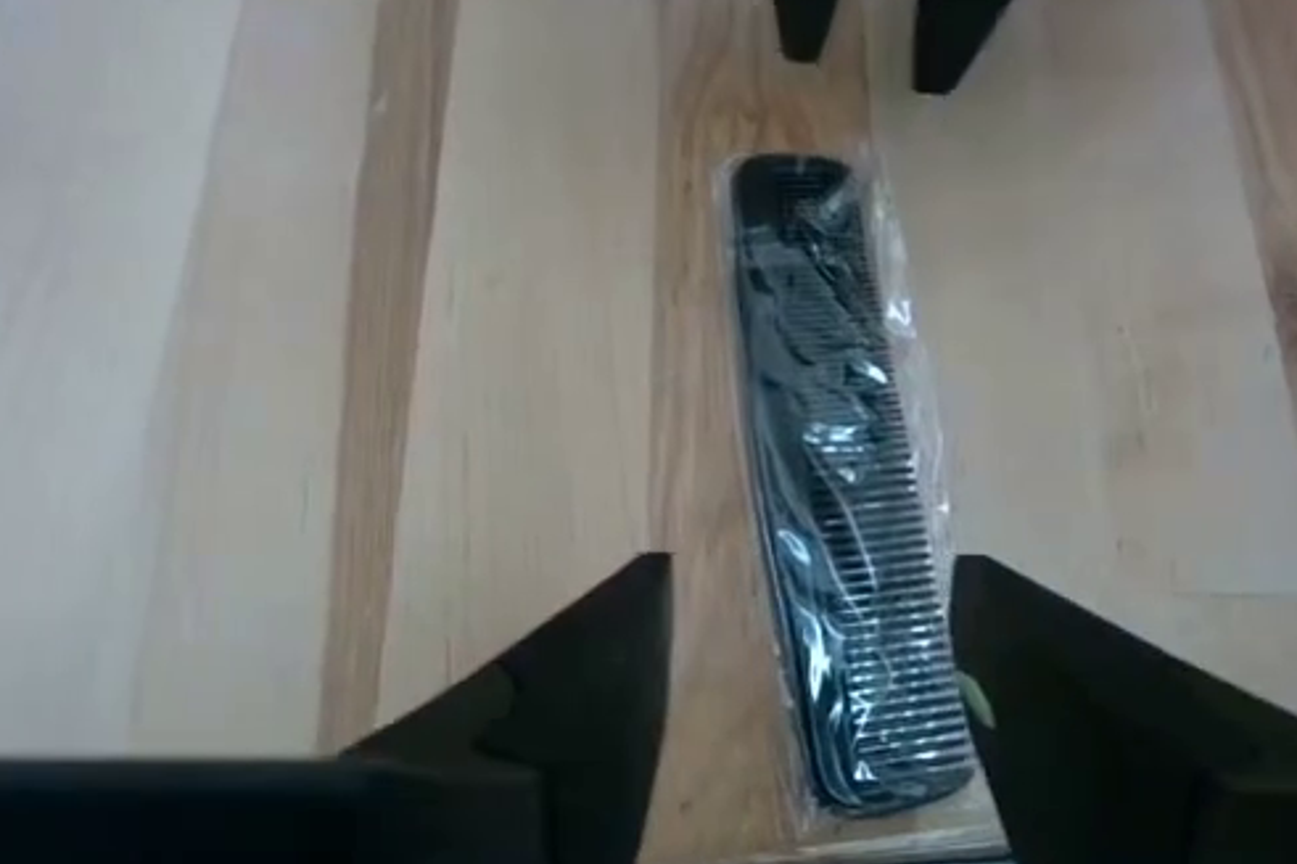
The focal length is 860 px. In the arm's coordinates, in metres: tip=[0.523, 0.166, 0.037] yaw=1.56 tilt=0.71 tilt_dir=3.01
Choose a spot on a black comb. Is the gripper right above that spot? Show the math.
Black comb: pixel (841, 505)
Spot straight below the gripper: (767, 632)
Gap right in the image ≈ 0.014 m
Gap up in the image ≈ 0.023 m
Image right, in the arm's axes = (cos(yaw), sin(yaw)) = (cos(1.56), sin(1.56)) = (0.011, 1.000)
Image up, in the arm's axes = (-sin(yaw), cos(yaw)) = (-1.000, 0.011)
Move = gap right × image right + gap up × image up = 0.014 × (0.011, 1.000) + 0.023 × (-1.000, 0.011) = (-0.023, 0.014) m
Target = tip + move = (0.523, 0.166) + (-0.023, 0.014) = (0.500, 0.180) m
Distance to move = √((-0.023)² + 0.014²) = 0.027 m
Lined up (within 0.02 m)? 0.027 ≥ 0.02, so no
